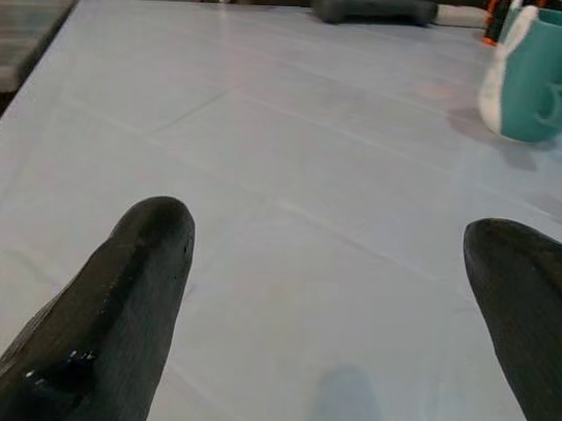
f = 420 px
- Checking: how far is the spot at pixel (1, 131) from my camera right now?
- 10.3 in
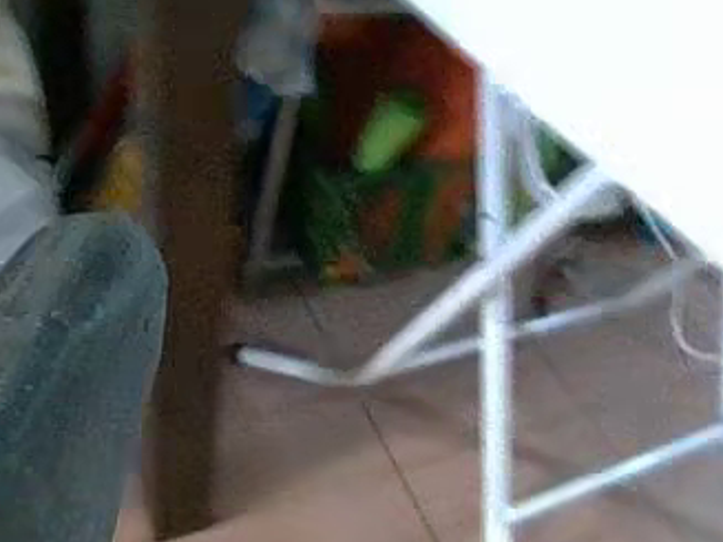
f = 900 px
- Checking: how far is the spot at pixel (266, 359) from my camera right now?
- 40.9 in
